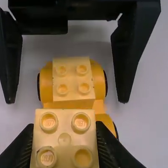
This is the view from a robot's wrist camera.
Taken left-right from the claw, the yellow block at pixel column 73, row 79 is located 0.7 cm right.
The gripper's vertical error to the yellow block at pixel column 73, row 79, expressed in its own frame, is 1.0 cm up.
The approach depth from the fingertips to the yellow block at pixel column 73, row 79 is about 4.5 cm.
